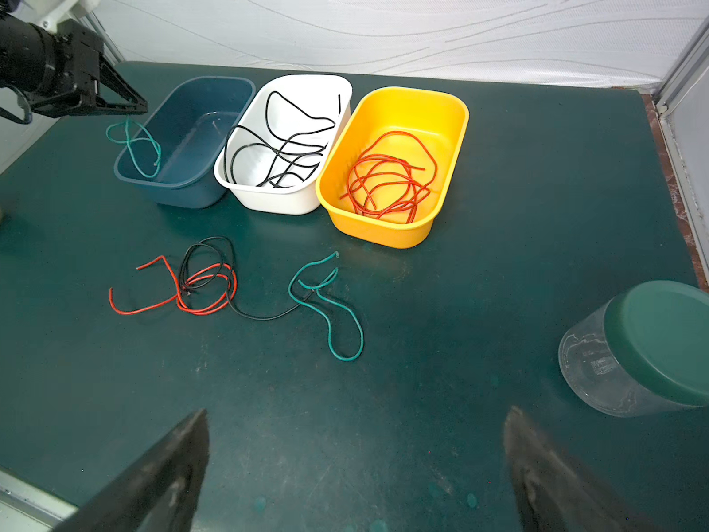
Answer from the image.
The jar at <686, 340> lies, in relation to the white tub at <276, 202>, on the right side of it in the image.
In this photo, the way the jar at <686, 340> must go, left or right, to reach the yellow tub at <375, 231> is left.
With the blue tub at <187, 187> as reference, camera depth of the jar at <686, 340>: closer.
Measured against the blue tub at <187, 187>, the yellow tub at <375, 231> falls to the right in the image.
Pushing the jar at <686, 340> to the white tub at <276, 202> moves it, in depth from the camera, farther
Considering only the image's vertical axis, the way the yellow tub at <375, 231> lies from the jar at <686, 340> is up.
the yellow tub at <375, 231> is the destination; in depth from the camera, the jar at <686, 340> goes farther
